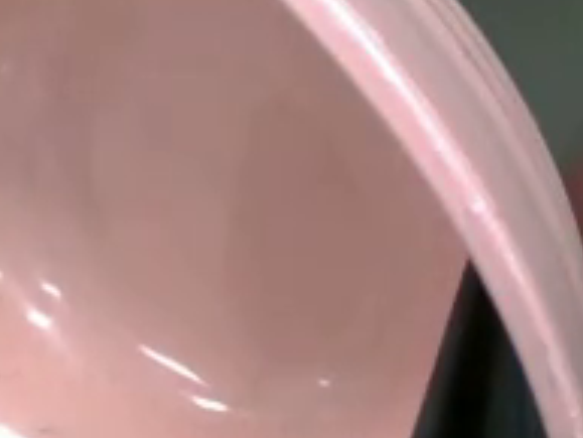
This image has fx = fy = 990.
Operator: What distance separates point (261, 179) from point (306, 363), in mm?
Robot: I get 29 mm.
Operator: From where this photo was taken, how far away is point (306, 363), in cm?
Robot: I'd say 15.2 cm.
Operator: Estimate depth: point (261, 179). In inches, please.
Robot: It's roughly 5.8 in from the lens.
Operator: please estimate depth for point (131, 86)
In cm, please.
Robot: It's roughly 15.0 cm from the lens.
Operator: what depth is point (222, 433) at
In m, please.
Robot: Its depth is about 0.162 m.
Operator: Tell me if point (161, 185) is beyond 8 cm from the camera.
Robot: yes
